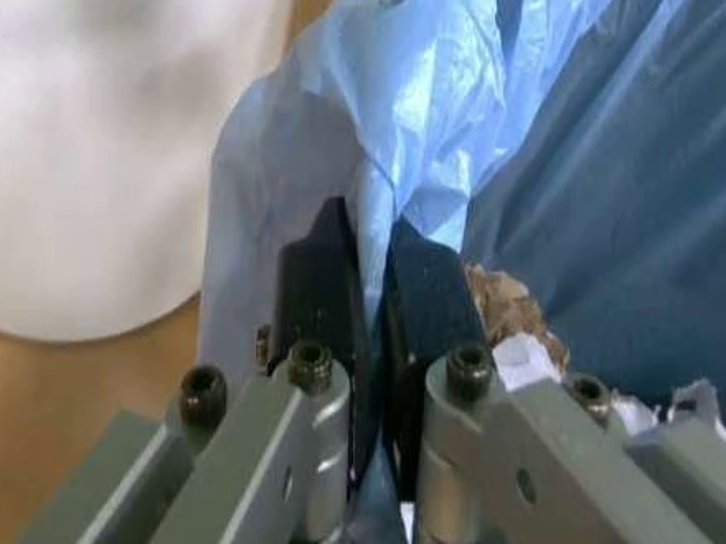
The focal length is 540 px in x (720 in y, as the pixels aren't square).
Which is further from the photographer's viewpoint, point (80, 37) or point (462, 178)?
point (80, 37)

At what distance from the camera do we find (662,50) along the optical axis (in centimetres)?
18.7

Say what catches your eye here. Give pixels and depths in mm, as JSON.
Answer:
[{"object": "big white planter", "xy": [37, 81], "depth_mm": 251}]

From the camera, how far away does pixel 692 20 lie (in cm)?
18.0

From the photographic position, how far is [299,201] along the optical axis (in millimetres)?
135

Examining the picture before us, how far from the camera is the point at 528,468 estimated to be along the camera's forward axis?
7.6cm

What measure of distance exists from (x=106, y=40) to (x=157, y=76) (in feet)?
0.11

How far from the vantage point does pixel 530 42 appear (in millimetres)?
152

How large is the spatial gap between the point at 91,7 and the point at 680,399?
0.30m

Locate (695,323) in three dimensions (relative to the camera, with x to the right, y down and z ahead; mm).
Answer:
(142, 16, 243)

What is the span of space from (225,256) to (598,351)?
0.19 metres

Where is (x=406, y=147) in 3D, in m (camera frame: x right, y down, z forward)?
(0.008, -0.019, 0.106)

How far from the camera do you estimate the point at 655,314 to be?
0.25 metres

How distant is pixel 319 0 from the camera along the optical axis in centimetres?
70.9

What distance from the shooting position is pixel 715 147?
205mm

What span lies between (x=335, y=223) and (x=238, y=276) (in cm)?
5.1

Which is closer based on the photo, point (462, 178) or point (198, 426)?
point (198, 426)

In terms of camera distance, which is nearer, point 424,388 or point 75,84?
point 424,388
